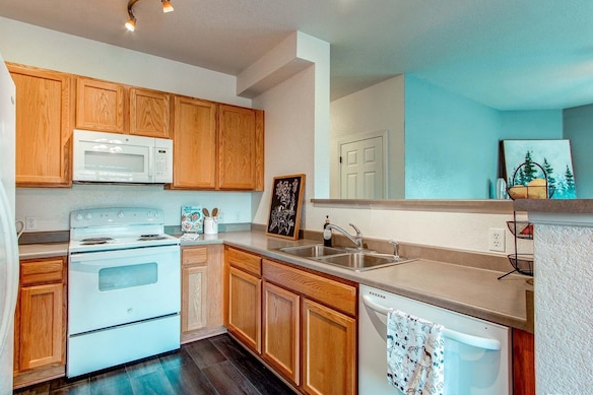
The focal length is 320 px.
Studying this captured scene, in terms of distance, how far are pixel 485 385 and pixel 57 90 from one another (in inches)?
122

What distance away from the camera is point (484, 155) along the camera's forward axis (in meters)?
4.72

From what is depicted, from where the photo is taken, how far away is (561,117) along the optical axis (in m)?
4.98

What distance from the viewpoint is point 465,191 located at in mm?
4334

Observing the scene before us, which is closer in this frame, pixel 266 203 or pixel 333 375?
pixel 333 375

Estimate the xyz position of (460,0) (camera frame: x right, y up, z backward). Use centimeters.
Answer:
(115, 139, -224)

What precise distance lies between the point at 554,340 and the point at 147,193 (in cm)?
302

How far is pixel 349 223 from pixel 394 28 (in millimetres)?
1656

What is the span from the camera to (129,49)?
2923mm

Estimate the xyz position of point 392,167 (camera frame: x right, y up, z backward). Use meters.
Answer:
(1.09, 0.35, -3.65)

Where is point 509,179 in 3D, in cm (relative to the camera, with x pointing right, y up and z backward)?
(315, 27, -479)

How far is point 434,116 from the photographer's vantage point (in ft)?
12.7

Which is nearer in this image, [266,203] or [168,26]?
[168,26]

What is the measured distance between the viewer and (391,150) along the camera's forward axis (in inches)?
144

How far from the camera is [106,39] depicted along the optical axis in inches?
107

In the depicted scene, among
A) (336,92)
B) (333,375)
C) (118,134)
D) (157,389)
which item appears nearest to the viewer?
(333,375)

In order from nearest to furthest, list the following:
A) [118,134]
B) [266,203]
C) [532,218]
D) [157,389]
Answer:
1. [532,218]
2. [157,389]
3. [118,134]
4. [266,203]

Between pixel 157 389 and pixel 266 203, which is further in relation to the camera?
pixel 266 203

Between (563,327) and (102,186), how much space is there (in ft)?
10.2

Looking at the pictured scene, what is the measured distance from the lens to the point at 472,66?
11.3 feet

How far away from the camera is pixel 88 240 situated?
8.28 feet

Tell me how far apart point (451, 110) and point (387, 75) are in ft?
3.77

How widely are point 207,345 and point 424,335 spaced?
78.9 inches
